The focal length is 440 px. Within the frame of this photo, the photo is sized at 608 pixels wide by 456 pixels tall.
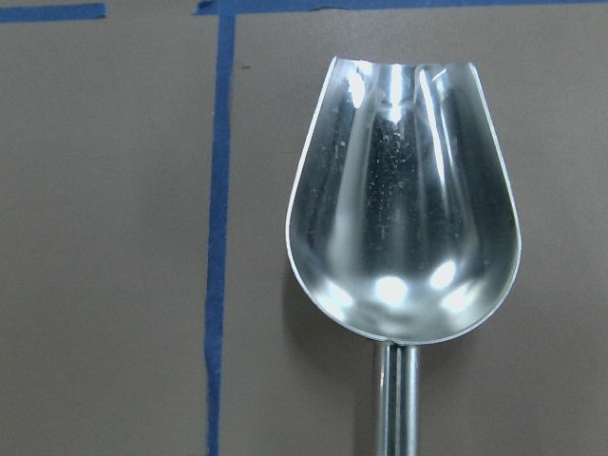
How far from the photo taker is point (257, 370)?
22.4 cm

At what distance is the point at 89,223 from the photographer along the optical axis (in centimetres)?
24.0

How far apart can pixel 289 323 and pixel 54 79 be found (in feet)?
0.635

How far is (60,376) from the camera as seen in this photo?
22.9cm

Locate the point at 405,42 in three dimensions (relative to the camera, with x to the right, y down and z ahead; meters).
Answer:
(0.055, -0.102, 0.243)

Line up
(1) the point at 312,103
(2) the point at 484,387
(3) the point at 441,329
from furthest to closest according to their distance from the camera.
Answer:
(1) the point at 312,103 → (2) the point at 484,387 → (3) the point at 441,329

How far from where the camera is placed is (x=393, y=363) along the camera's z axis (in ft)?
0.674

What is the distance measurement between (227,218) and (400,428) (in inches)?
5.28

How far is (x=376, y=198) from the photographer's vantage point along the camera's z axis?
0.215m

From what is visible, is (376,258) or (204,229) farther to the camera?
(204,229)

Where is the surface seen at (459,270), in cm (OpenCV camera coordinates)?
(7.2, 2.0, 20.4)

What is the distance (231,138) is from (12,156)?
12.5 centimetres

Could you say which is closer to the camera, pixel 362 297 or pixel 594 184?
pixel 362 297

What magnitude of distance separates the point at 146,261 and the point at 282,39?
14.4 cm

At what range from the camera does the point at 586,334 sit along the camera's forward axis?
0.218m

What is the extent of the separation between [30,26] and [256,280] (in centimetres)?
20.2

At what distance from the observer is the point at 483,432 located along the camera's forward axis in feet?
0.702

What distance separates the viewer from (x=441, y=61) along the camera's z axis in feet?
0.789

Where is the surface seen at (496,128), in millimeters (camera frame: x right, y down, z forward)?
(102, -52, 234)

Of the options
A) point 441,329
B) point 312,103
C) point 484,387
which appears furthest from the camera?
point 312,103

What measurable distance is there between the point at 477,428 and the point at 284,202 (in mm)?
148

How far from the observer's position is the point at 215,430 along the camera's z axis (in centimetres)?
22.1

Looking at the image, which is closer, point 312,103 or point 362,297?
point 362,297
